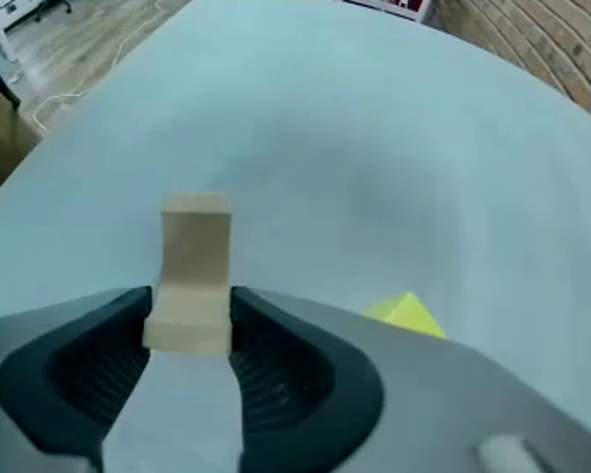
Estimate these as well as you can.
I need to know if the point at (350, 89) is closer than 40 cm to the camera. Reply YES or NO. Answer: YES.
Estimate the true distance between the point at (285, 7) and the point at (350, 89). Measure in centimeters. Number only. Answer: 16.2
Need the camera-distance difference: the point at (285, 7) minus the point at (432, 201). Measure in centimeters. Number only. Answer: 7.0
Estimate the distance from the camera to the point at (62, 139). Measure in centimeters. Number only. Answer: 12.1
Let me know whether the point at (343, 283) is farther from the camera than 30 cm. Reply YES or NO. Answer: NO.
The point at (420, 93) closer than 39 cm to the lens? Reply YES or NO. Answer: YES.
